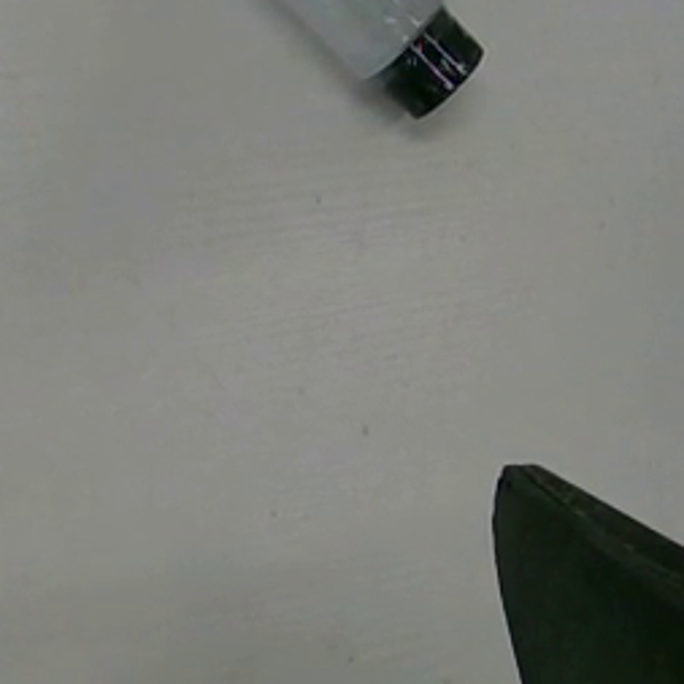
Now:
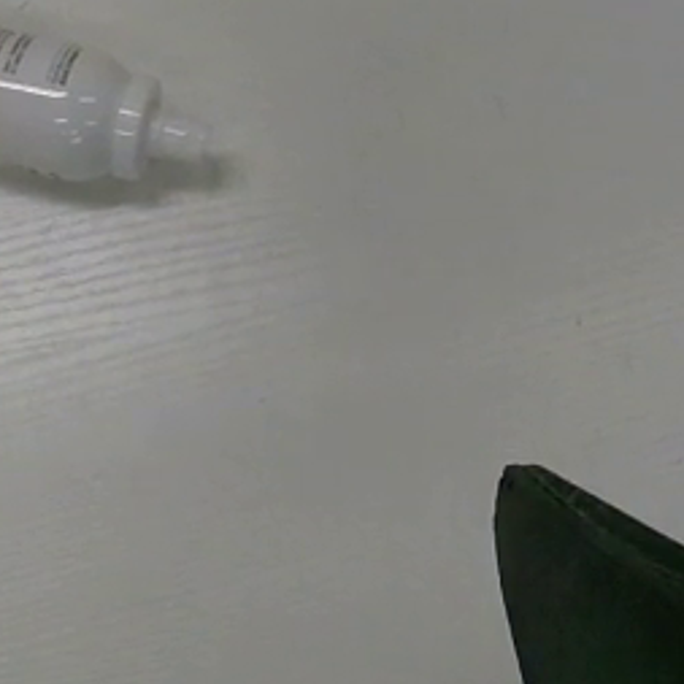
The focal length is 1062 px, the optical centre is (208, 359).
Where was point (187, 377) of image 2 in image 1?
out of view
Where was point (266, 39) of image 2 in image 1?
out of view
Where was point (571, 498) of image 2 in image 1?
on the gripper
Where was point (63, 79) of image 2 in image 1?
out of view
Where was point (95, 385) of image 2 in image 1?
out of view
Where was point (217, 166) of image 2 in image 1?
out of view
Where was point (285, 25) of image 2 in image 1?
out of view
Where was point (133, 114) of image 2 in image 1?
out of view
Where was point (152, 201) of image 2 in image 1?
out of view
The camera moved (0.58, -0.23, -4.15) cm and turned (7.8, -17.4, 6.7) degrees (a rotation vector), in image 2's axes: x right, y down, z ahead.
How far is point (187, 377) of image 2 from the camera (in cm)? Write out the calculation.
In image 1: out of view, so can't triangulate
Estimated depth ~ 35.9 cm
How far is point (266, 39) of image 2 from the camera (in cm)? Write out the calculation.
In image 1: out of view, so can't triangulate
Estimated depth ~ 37.4 cm
